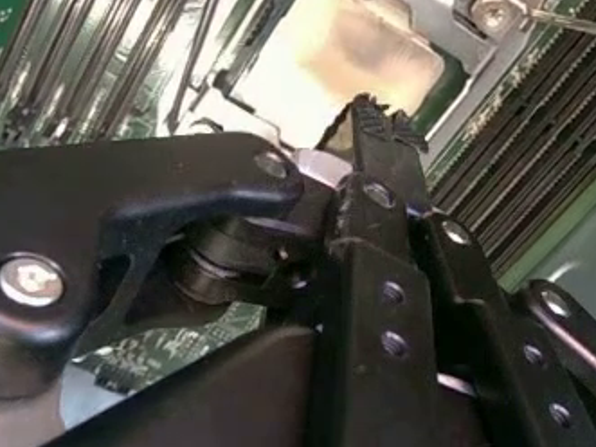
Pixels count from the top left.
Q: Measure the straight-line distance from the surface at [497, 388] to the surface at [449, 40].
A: 117 mm
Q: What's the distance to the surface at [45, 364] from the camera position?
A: 69 mm
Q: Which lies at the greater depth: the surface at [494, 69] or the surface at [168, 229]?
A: the surface at [494, 69]
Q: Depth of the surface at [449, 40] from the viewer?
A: 182 mm
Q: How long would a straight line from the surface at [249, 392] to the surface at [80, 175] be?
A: 35 mm
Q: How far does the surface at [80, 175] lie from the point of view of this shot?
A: 89 mm
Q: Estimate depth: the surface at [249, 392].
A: 75 mm
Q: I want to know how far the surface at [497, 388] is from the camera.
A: 88 mm
